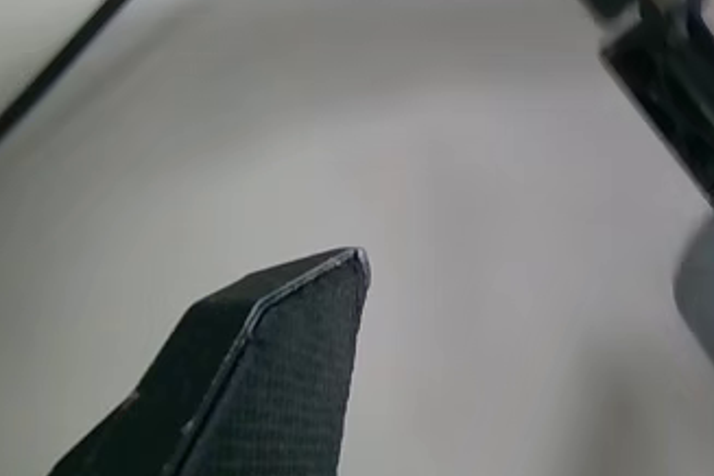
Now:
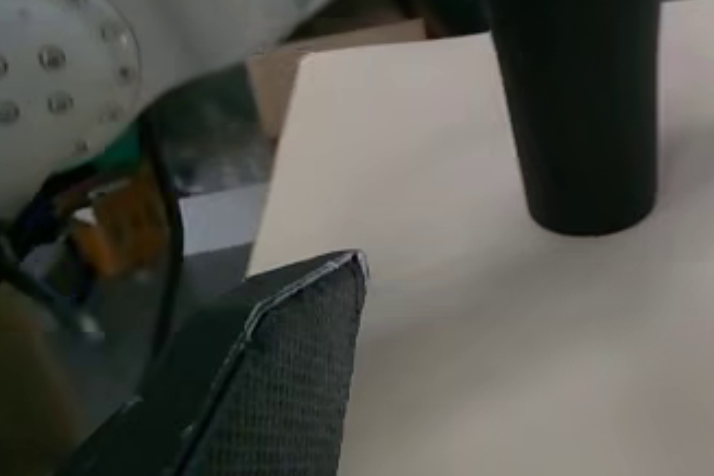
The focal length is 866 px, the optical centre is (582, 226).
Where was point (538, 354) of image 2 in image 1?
[240, 64]
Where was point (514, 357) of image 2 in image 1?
[213, 69]
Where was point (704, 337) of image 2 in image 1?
[419, 30]
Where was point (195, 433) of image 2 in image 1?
on the gripper
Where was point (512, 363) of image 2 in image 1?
[211, 75]
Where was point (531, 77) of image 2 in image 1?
out of view
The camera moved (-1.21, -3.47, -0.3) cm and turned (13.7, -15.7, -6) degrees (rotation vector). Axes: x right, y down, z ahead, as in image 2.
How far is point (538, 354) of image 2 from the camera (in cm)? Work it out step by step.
Match in image 1: (240, 64)
Lens distortion: small
Without the rotation = (240, 64) rotated by (-13.7, 15.7, 6) degrees = (504, 257)
Parallax in y = 257 − 354 = -97 px
Pixels from centre = 257 − 226 = 31 px
Depth = (focal length × move down − pixels from centre × move ahead) / parallax = (866 × (-3.47) − 31 × (-0.3)) / (-97) = (-3005.02 − (-9.3)) / (-97) = -2995.72 / (-97) = 30.9 cm
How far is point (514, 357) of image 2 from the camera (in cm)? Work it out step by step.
Match in image 1: (213, 69)
Lens distortion: small
Without the rotation = (213, 69) rotated by (-13.7, 15.7, 6) degrees = (480, 260)
Parallax in y = 260 − 357 = -97 px
Pixels from centre = 260 − 226 = 34 px
Depth = (focal length × move down − pixels from centre × move ahead) / parallax = (866 × (-3.47) − 34 × (-0.3)) / (-97) = (-3005.02 − (-10.2)) / (-97) = -2994.82 / (-97) = 30.9 cm
